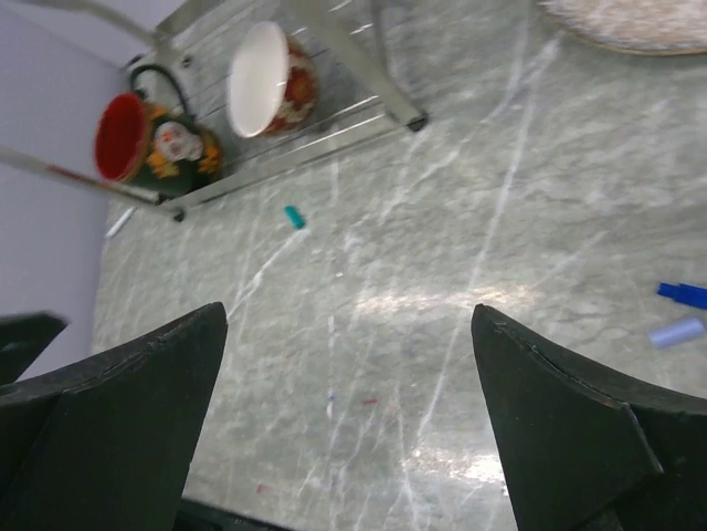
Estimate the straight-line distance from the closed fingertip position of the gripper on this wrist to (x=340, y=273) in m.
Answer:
0.31

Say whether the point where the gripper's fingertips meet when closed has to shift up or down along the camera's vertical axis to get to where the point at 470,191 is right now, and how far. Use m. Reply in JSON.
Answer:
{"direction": "up", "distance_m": 0.083}

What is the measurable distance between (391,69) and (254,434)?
0.43 meters

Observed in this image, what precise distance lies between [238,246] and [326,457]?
0.28 m

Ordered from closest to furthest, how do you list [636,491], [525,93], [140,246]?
1. [636,491]
2. [525,93]
3. [140,246]

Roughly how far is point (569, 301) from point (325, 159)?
0.30 metres

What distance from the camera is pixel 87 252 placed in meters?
0.76

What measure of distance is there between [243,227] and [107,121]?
205mm

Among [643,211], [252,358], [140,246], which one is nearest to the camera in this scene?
[643,211]

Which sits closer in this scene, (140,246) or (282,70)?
(282,70)

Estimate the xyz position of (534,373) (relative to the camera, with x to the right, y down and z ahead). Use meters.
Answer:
(0.038, 0.024, 0.096)

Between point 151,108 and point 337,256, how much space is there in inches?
10.69

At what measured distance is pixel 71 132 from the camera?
2.497 feet

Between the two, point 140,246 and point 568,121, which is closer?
point 568,121

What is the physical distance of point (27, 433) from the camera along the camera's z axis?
0.06 m

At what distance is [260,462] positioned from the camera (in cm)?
47.1

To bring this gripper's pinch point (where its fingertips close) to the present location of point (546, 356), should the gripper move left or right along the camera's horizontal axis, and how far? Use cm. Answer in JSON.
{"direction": "right", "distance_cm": 4.7}

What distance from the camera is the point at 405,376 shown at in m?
0.39

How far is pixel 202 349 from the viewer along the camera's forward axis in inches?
5.15

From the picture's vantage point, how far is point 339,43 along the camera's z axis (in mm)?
323

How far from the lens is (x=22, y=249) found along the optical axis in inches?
26.70

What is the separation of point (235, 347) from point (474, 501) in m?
0.31

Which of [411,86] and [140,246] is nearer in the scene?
[411,86]

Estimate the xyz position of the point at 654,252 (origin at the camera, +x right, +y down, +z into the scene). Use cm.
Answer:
(20.7, -0.8, 30.5)

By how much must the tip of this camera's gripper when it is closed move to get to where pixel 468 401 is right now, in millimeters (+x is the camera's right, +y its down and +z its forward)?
(94, 95, 209)

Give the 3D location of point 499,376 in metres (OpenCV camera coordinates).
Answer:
(0.039, 0.032, 0.121)

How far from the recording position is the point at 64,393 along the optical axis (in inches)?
2.97
